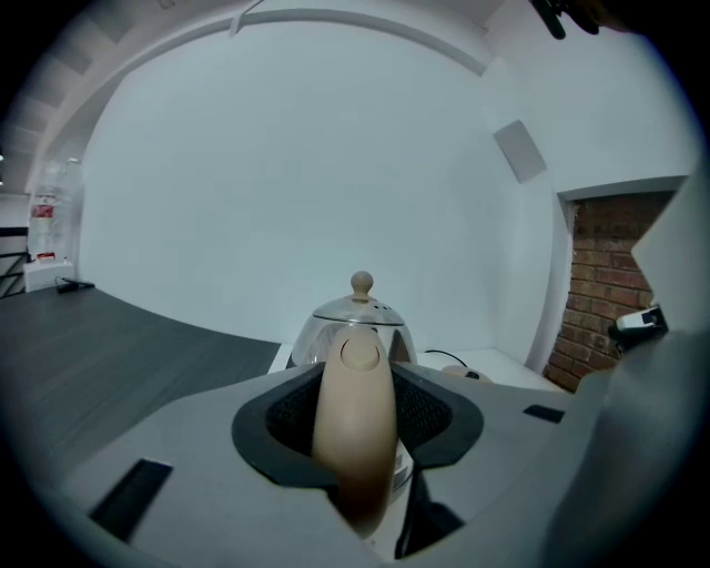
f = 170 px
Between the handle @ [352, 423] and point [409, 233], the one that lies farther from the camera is point [409, 233].
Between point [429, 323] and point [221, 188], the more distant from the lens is point [429, 323].
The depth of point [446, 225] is 0.419 metres.
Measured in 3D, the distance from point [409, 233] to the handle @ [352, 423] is 0.416 metres.
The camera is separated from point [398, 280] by 0.417 metres.
